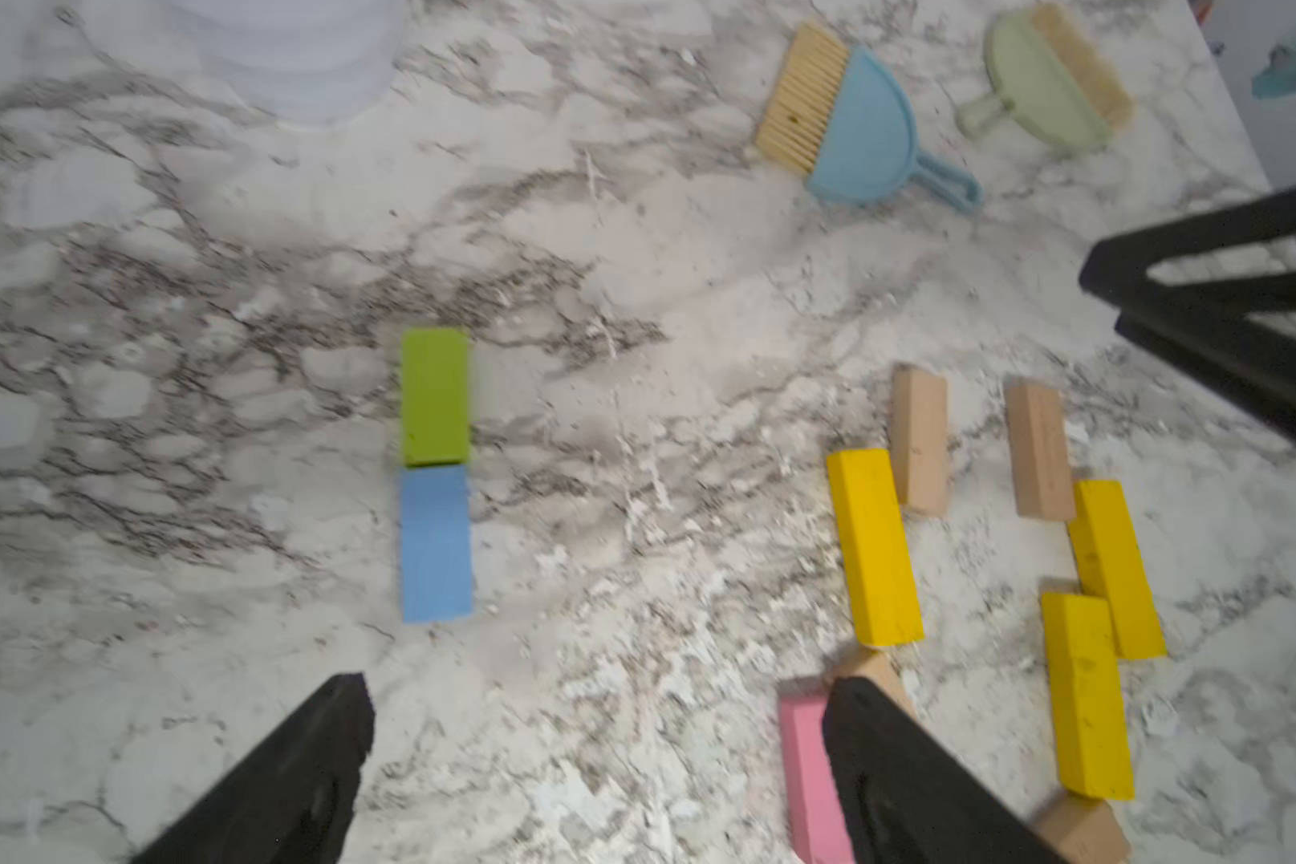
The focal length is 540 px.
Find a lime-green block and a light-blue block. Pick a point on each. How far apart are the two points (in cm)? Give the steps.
Lime-green block: pixel (435, 367), depth: about 25.1 cm
Light-blue block: pixel (435, 497), depth: about 23.7 cm
Difference in the image plane: about 5.4 cm
Depth difference = 25.1 - 23.7 = 1.4 cm
Distance = sqrt(difference in the image plane^2 + depth difference^2) = sqrt(5.4^2 + 1.4^2) = 5.6 cm
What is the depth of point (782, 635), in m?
0.270
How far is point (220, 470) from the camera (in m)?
0.235
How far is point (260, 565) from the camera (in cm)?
23.0
